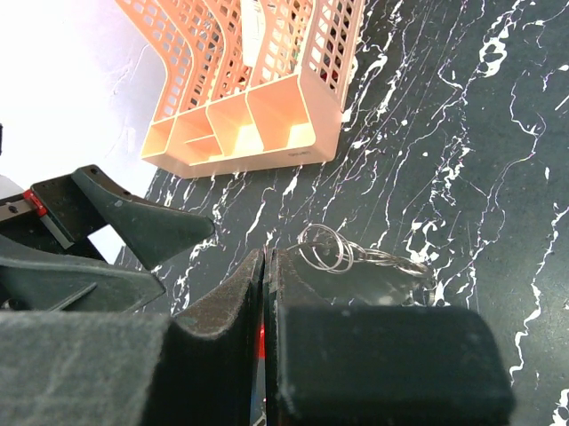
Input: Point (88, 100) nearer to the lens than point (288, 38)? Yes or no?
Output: No
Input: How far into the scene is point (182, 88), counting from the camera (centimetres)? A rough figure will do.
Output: About 62cm
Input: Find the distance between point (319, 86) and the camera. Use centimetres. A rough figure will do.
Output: About 40cm
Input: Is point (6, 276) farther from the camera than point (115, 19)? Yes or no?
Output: No
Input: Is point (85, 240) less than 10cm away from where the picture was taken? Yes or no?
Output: No
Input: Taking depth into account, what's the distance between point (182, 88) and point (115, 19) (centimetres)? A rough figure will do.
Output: About 18cm
